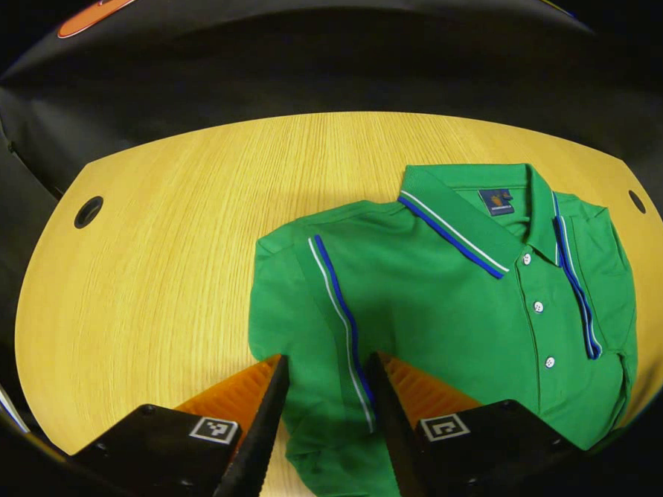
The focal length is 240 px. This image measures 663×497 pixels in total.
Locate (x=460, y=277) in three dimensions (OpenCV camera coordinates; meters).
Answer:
(0.088, 0.023, 0.145)

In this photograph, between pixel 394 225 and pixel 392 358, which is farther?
pixel 394 225

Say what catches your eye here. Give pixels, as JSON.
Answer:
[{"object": "table", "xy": [164, 256]}]

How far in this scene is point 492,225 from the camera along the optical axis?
5.88 inches

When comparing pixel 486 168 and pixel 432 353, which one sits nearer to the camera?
pixel 432 353

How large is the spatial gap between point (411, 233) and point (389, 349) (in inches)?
3.51

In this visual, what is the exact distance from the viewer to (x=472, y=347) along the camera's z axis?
0.123 metres

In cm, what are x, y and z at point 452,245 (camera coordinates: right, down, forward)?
(8.7, -0.2, 15.5)

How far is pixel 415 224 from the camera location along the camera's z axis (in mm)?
165

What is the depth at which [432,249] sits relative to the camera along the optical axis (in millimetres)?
153

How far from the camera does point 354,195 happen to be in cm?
18.2

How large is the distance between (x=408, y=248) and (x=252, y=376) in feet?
0.430

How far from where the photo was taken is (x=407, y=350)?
12.9cm

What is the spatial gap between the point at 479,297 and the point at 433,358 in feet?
0.184

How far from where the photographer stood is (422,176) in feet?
0.581

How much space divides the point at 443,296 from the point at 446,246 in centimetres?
4.0

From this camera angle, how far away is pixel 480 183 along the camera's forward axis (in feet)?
0.581
